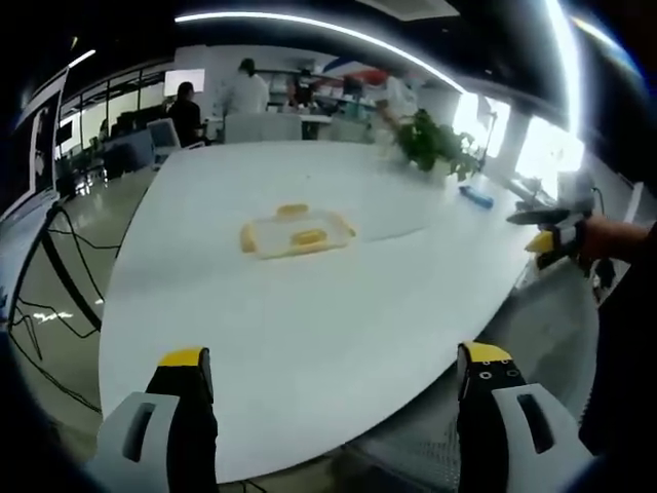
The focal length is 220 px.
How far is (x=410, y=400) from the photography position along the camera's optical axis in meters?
0.185

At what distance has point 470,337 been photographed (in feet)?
0.847

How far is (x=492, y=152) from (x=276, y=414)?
5.728m

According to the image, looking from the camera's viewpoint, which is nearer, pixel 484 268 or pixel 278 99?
pixel 484 268

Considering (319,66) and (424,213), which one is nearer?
(424,213)

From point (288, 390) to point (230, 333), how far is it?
0.312 feet

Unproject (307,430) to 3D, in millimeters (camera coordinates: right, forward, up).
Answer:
(-26, 149, -174)

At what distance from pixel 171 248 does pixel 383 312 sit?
0.364 meters

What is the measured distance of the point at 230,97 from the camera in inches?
65.98

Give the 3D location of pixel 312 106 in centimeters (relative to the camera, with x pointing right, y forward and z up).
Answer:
(-44.1, 364.8, 276.1)

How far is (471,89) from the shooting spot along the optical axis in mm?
3681

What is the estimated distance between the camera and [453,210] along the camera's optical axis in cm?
65.1

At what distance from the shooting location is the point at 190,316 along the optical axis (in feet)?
0.720

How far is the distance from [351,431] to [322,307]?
0.160 meters

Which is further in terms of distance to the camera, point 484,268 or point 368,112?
point 368,112

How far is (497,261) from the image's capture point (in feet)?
1.445

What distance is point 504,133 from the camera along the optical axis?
3.406m

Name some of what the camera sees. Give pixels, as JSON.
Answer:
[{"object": "clear plastic food container", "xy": [296, 232]}]
